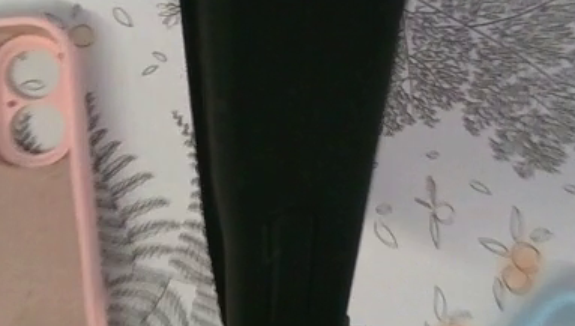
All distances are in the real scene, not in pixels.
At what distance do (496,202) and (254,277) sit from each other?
6.47 inches

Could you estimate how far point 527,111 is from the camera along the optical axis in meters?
0.22

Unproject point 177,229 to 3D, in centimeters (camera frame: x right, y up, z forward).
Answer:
(-3.4, -2.1, 20.5)

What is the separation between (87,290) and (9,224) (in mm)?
32

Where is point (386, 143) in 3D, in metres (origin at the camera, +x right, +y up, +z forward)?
(0.033, 0.007, 0.212)

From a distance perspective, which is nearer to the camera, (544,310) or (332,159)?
(332,159)

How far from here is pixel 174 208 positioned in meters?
0.21

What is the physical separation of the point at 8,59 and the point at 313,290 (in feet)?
0.56

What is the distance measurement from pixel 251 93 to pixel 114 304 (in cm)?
16.5

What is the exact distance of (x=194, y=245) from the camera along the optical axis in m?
0.20

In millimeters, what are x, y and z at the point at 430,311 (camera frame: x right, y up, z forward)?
(46, -48, 208)

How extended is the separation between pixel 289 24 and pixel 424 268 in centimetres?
17.3

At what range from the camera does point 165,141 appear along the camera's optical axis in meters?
0.21

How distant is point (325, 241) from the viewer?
0.202 ft

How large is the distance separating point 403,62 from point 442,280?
0.240 feet

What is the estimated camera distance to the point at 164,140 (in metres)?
0.21

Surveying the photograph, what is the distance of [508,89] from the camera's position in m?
0.22

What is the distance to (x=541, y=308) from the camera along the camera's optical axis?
21.0 cm

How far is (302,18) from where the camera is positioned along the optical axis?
48 mm

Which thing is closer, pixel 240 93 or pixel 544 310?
pixel 240 93

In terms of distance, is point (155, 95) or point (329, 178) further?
point (155, 95)
